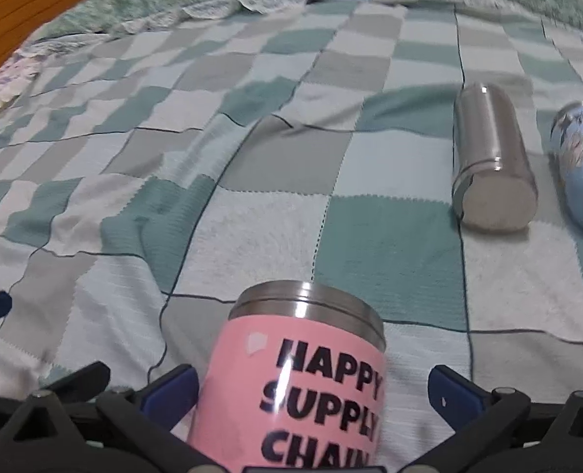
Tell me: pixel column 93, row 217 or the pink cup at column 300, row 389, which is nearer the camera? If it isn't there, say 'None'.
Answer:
pink cup at column 300, row 389
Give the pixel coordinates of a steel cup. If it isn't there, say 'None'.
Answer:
column 494, row 163
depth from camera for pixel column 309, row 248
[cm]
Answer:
25.4
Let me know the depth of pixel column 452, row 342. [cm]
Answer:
19.3
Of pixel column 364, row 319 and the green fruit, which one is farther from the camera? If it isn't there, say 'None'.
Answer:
None
